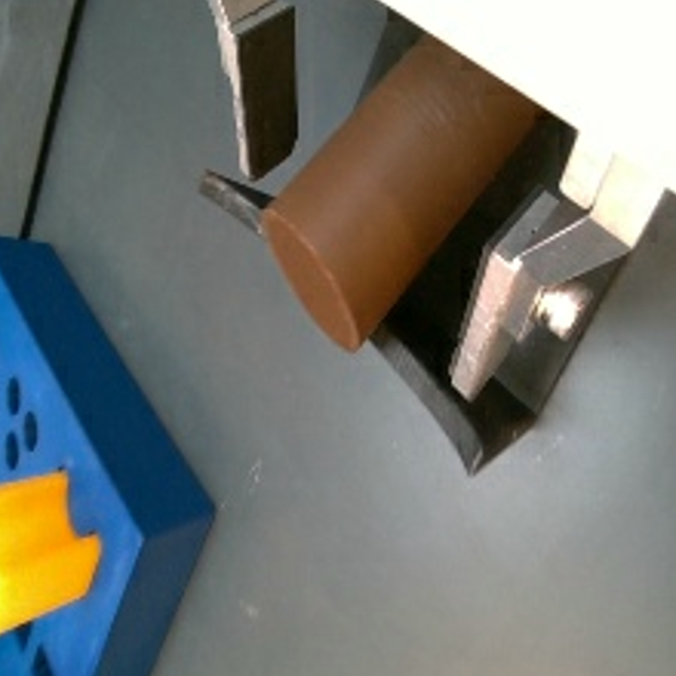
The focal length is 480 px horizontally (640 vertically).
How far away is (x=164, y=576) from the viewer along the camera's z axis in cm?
25.9

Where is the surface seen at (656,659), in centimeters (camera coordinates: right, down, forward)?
(10.7, 8.1, 16.2)

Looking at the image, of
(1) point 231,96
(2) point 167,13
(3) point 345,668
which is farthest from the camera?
(2) point 167,13

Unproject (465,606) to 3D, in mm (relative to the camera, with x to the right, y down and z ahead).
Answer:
(52, 83, 196)

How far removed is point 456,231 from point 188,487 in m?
0.18

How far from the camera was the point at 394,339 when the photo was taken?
150mm

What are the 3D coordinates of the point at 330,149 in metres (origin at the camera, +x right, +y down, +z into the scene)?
(-0.002, -0.039, 0.134)

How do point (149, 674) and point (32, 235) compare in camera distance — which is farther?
point (32, 235)

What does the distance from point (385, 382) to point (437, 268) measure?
0.150 feet

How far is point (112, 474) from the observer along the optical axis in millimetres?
246

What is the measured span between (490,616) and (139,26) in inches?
12.89

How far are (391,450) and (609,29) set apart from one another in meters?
0.17

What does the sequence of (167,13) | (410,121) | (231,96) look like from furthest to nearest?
(167,13)
(231,96)
(410,121)

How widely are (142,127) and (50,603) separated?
0.712 feet

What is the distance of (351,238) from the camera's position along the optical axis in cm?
12.3

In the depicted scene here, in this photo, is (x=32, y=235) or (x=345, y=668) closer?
(x=345, y=668)

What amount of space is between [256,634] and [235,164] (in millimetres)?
193

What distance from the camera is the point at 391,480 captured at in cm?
21.5

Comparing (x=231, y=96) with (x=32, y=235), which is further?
(x=32, y=235)

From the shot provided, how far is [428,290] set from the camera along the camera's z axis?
0.650ft

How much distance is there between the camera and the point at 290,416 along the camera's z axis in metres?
0.24

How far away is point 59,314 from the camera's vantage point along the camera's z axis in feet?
1.03

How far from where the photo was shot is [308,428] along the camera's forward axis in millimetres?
239
